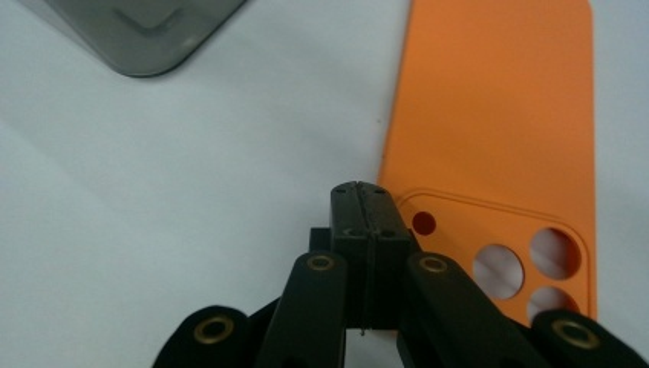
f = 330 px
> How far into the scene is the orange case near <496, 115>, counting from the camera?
Its depth is about 12.8 cm.
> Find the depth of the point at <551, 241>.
Roughly 12.2 cm from the viewpoint.
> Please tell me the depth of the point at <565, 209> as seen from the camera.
That's 12.1 cm.
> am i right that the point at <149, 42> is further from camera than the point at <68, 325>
Yes.
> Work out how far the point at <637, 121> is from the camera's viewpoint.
Somewhere near 13.6 cm.
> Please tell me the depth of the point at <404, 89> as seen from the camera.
Depth: 13.0 cm.
